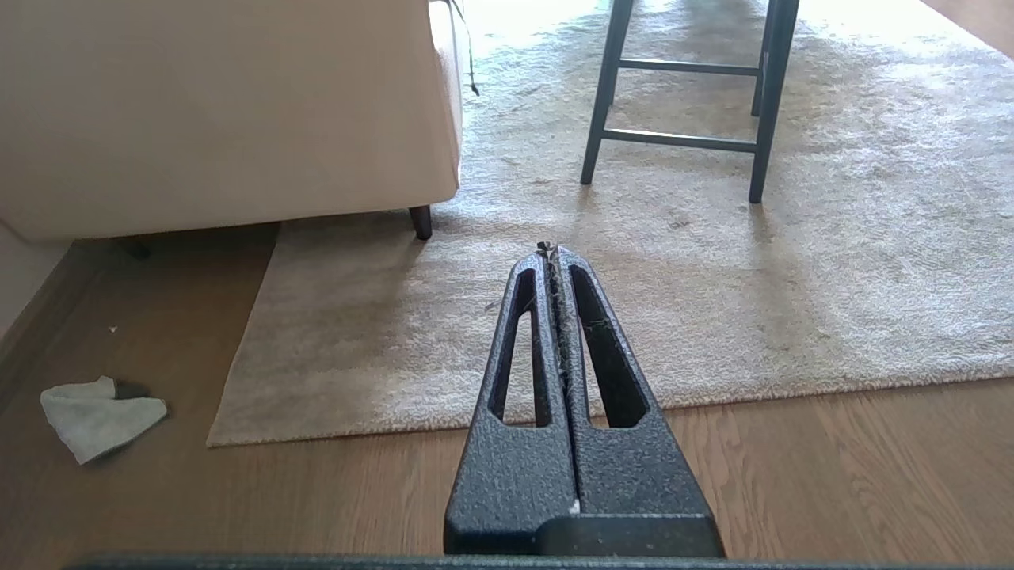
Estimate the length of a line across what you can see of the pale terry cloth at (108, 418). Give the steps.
Physical span ≈ 12.1 cm
Edge pixels: (92, 382), (121, 445)
Span in the image = sqrt((121 - 92)^2 + (445 - 382)^2) = 69 px
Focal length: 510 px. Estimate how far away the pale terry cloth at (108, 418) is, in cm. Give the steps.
Depth = focal length * physical span / span in the image = 510 * 12.1 / 69 = 89.4 cm
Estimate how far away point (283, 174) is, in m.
0.89
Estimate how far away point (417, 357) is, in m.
0.91
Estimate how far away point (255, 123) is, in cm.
81.4
